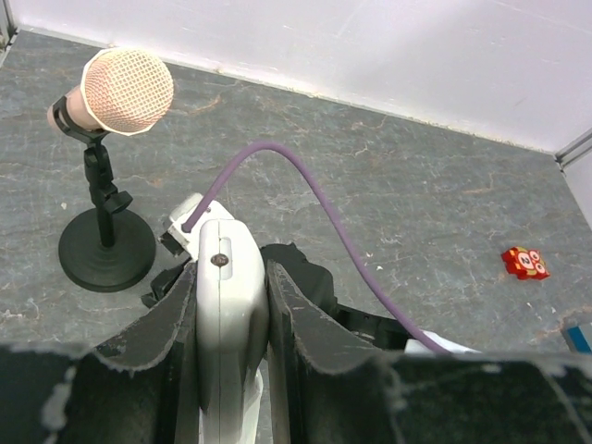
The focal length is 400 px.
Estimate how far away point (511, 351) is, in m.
0.579
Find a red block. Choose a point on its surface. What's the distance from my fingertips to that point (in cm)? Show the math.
Where the fingertips would meet: at (237, 274), depth ≈ 14.9 cm
Red block: at (524, 261), depth ≈ 65.8 cm
Forward = object depth − fingertip depth = 65.8 − 14.9 = 50.9 cm
Right of the fingertips ≈ 47.1 cm
Down from the fingertips ≈ 4.6 cm
Total distance = √(forward² + right² + down²) = √(50.9² + 47.1² + 4.6²) = 69.5 cm
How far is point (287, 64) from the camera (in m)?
0.743
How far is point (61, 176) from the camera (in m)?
0.537
